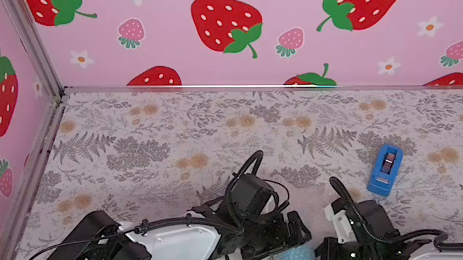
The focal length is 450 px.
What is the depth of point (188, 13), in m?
1.09
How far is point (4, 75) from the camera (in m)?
1.03
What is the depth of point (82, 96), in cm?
123.0
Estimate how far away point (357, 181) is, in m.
1.05
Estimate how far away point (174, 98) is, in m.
1.23
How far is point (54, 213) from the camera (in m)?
1.00
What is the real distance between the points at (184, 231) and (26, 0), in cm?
76.5
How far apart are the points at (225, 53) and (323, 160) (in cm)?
38.4
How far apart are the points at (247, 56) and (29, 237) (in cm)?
67.8
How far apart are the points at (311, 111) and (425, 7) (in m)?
0.38
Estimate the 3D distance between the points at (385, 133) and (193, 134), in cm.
49.2
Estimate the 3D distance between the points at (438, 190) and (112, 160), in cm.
77.3
